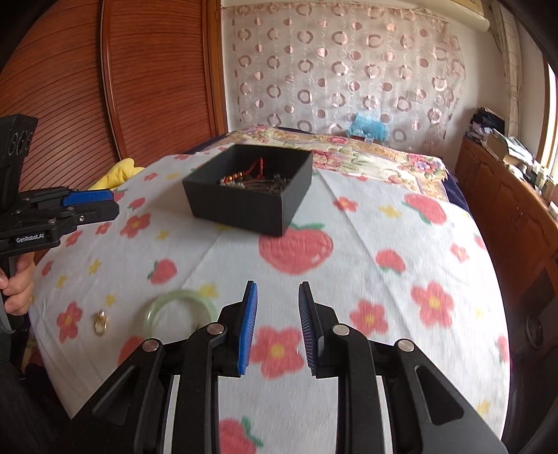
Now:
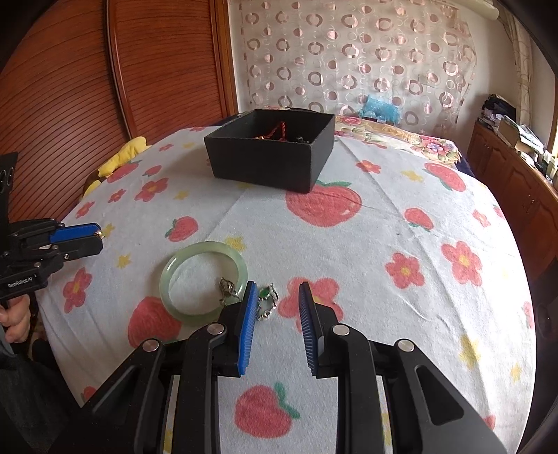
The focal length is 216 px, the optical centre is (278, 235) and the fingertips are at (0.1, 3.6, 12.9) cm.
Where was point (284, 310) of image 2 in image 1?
[251, 357]
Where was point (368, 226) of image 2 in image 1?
[337, 273]
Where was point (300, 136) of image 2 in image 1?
[277, 173]
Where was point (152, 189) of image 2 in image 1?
[136, 224]
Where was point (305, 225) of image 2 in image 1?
[275, 272]
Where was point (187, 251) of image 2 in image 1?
[166, 297]
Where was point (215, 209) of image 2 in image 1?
[193, 252]
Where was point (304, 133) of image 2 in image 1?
[281, 170]
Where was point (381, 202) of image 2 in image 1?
[353, 245]
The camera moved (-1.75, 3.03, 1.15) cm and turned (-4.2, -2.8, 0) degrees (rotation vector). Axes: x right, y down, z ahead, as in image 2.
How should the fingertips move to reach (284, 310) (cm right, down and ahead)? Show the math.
In image 1: (251, 357)
Lens distortion: too large to triangulate
Estimated depth ~ 13.9 cm
Right of the camera ~ 0.4 cm
Down from the camera ~ 5.0 cm
Offset = (right, down, depth) - fingertips = (0.4, 5.0, 13.9) - (0.1, 3.6, 12.9) = (0.3, 1.4, 1.0) cm
Is that point where the fingertips would close? maybe
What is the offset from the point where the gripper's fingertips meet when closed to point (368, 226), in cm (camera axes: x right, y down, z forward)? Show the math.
In image 1: (337, 273)
Lens distortion: too large to triangulate
Estimated depth ~ 18.7 cm
Right of the camera ~ 8.4 cm
Down from the camera ~ -0.8 cm
Offset = (right, down, depth) - fingertips = (8.4, -0.8, 18.7) - (0.1, 3.6, 12.9) = (8.3, -4.4, 5.8) cm
Is that point where the fingertips would close? no
